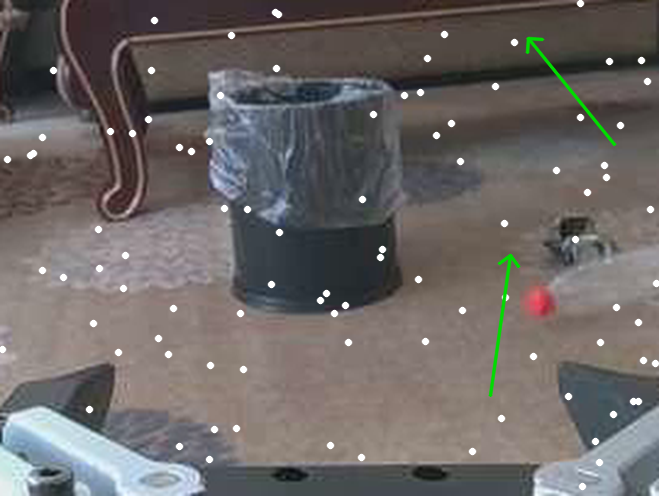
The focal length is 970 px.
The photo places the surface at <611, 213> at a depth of 1.50 metres.
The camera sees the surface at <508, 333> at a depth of 1.09 metres.
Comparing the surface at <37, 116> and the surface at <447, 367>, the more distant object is the surface at <37, 116>.
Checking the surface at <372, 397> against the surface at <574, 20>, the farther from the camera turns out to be the surface at <574, 20>.
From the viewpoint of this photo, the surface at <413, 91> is 2.82 metres away.
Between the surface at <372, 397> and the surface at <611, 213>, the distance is 0.70 metres.
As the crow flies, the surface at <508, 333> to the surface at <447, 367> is 0.11 metres.
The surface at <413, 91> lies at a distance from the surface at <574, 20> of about 0.52 metres.
